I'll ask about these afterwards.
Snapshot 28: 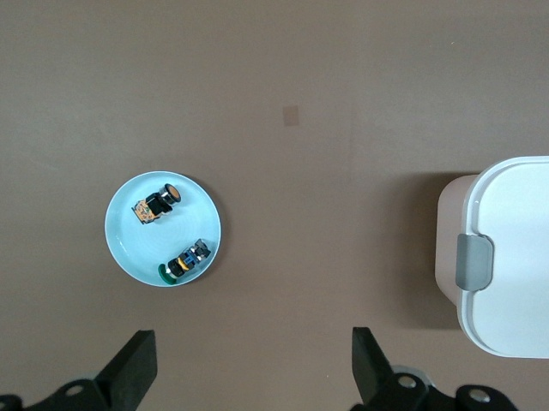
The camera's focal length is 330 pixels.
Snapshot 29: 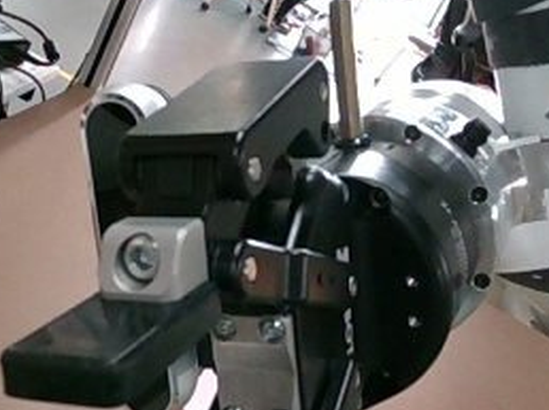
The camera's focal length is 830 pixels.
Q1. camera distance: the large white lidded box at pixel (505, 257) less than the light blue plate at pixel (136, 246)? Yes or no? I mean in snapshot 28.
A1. yes

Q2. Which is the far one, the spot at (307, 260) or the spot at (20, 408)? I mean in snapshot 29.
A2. The spot at (20, 408).

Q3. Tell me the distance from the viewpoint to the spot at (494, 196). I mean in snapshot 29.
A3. 30.2 cm.

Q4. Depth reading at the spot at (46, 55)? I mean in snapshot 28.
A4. 51.5 cm from the camera.

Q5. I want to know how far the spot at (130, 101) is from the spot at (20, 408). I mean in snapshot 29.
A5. I'd say 49.8 cm.

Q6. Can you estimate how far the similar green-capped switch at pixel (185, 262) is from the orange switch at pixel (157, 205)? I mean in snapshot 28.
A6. Close to 9.7 cm.

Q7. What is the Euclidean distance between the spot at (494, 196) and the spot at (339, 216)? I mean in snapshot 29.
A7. My estimate is 7.0 cm.

